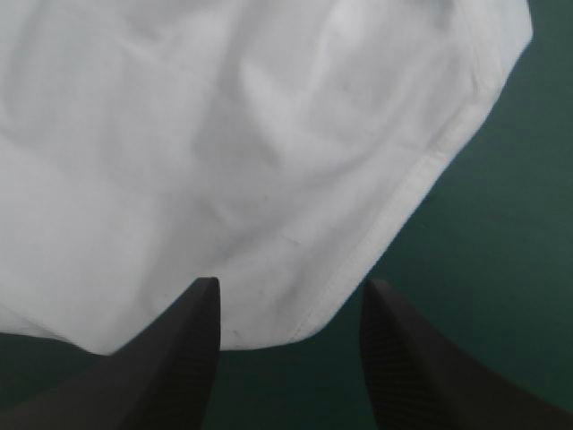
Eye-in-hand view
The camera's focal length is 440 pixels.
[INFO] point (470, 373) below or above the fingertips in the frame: below
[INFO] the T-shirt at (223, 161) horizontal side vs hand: left
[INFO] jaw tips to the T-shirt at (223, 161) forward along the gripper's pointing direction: 6.6 centimeters
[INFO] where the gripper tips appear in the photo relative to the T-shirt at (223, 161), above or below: below
